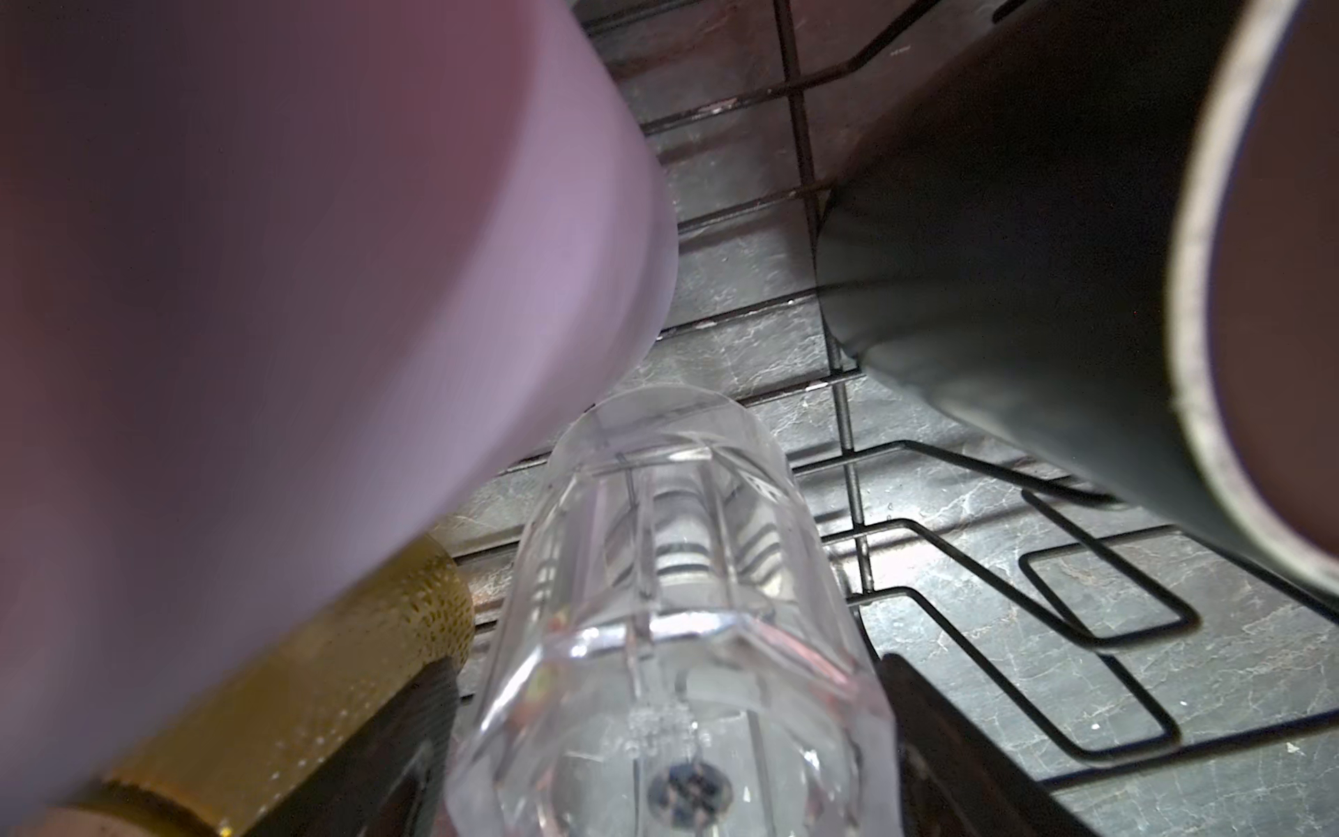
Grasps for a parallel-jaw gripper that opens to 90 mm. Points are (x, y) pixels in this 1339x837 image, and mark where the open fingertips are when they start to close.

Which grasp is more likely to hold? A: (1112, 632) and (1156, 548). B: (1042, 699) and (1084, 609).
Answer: A

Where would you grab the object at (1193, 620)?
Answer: [[1117, 624], [1147, 557]]

